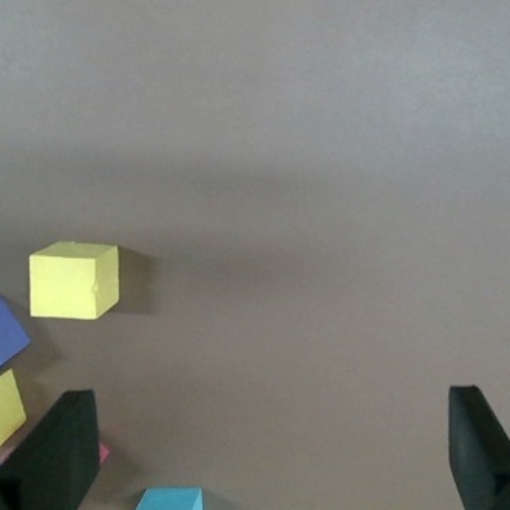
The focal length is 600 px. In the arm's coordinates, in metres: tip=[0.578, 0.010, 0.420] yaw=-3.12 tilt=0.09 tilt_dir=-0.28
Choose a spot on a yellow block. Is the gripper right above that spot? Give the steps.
Yellow block: pixel (71, 274)
Going straight down, the gripper lands at: (334, 198)
Error right in the image: about -0.238 m
Error up in the image: about -0.061 m
Image right, in the arm's axes = (cos(yaw), sin(yaw)) = (cos(-3.12), sin(-3.12)) = (-1.000, -0.022)
Image up, in the arm's axes = (-sin(yaw), cos(yaw)) = (0.022, -1.000)
Move = error right * image right + error up * image up = -0.238 * (-1.000, -0.022) + (-0.061) * (0.022, -1.000) = (0.237, 0.066) m
Goal = tip + move = (0.578, 0.010) + (0.237, 0.066) = (0.815, 0.076) m
Distance to move = sqrt(0.237^2 + 0.066^2) = 0.246 m
Lined up (within 0.02 m)? 0.246 >= 0.02, so no
